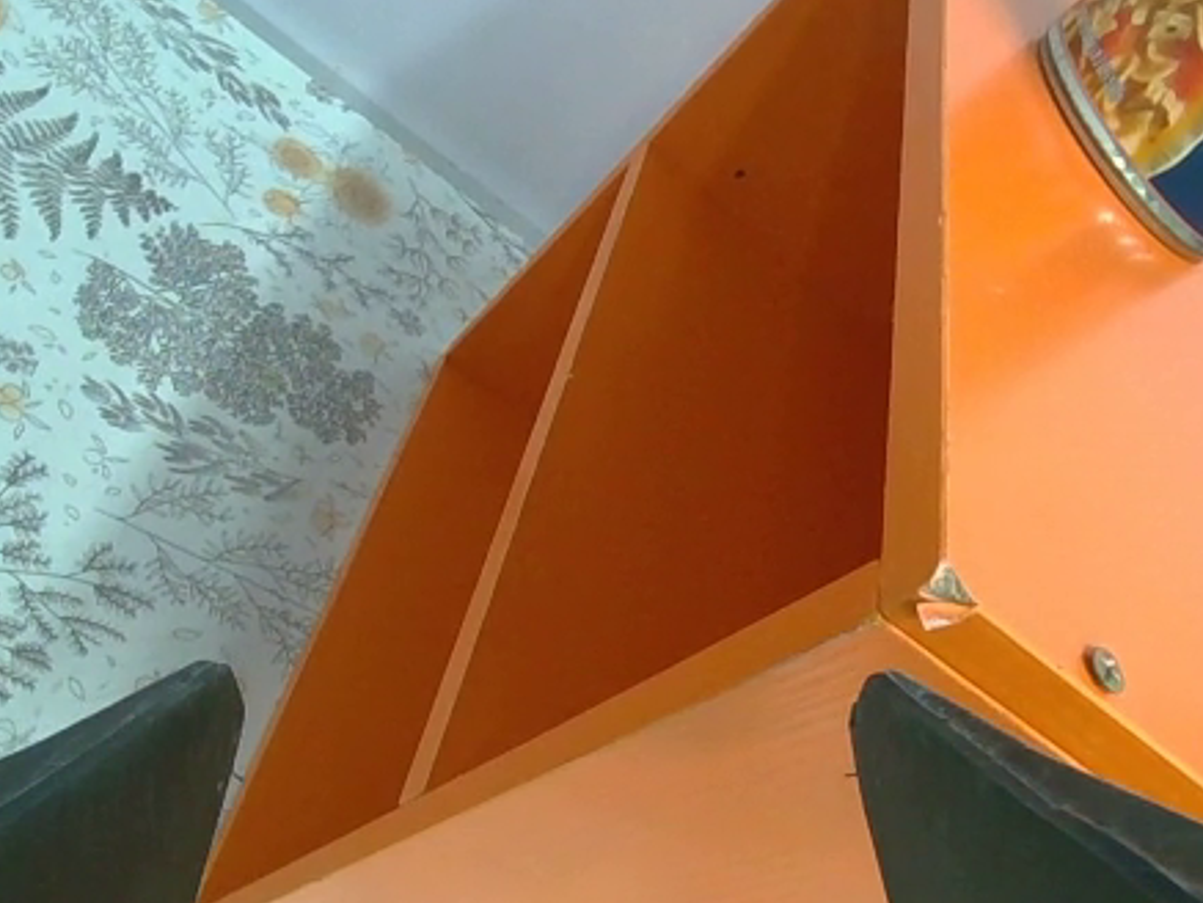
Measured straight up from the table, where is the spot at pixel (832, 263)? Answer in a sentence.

Measured up from the table, the spot at pixel (832, 263) is at 0.206 metres.

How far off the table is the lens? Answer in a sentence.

The lens's height over the table is 0.423 metres.

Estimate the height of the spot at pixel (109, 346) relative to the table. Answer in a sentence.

Relative to the table, the height of the spot at pixel (109, 346) is 0.000 metres.

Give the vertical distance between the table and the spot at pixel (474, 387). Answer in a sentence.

Relative to the table, the height of the spot at pixel (474, 387) is 0.017 metres.

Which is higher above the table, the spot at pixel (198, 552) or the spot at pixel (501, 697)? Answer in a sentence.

Of the spot at pixel (198, 552) and the spot at pixel (501, 697), the spot at pixel (501, 697) is higher.

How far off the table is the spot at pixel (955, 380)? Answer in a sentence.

The spot at pixel (955, 380) is 0.348 metres above the table.

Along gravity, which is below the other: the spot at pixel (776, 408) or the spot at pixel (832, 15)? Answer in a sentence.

Of the spot at pixel (776, 408) and the spot at pixel (832, 15), the spot at pixel (776, 408) is lower.

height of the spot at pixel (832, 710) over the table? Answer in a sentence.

Measured up from the table, the spot at pixel (832, 710) is at 0.315 metres.

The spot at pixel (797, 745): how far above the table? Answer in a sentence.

Measured up from the table, the spot at pixel (797, 745) is at 0.303 metres.

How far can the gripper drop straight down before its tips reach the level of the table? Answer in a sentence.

The fingertips are 0.308 metres off the table.

